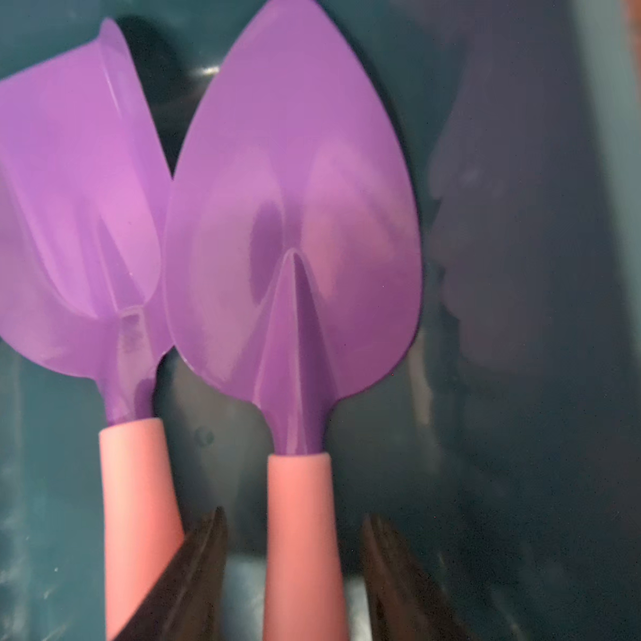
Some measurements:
Does the ray from the fingers go within 1 inch of the purple shovel at column 295, row 250? Return JSON.
Answer: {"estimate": false}
would 3 inches of forward travel leave the gripper short of the purple shovel at column 295, row 250
Return JSON.
Answer: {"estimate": false}
